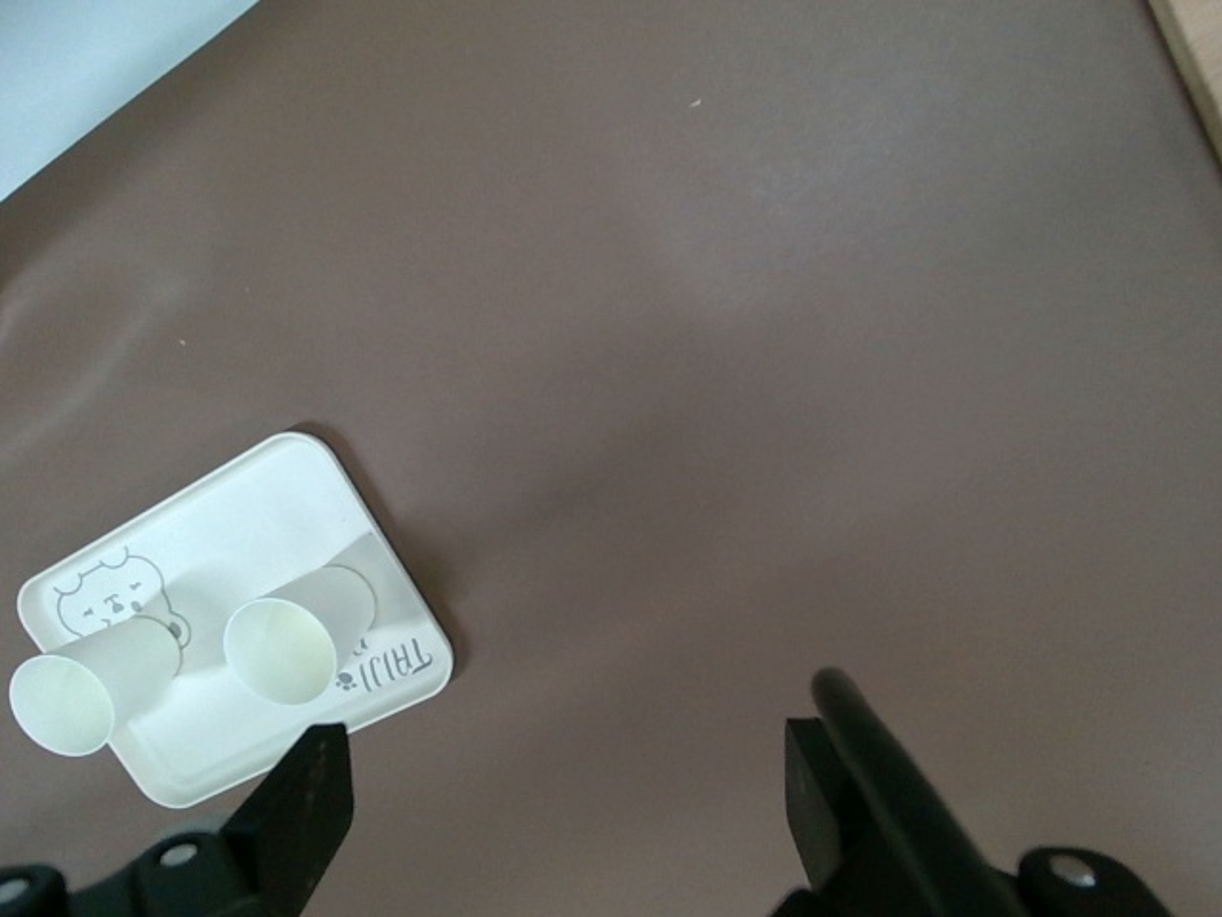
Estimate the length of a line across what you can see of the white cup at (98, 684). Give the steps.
Physical size ≈ 6.8 cm
Edge pixels: (80, 638), (116, 728)
Size in the image = sqrt((116 - 80)^2 + (728 - 638)^2) = 97 px
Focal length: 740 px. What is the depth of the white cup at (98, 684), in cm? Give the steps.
Depth = focal length * physical size / size in the image = 740 * 6.8 / 97 = 51.9 cm
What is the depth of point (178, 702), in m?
0.585
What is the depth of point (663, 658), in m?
0.526
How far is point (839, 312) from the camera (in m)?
0.457
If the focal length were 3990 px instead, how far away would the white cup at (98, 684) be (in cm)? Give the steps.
Depth = focal length * physical size / size in the image = 3990 * 6.8 / 97 = 279.7 cm
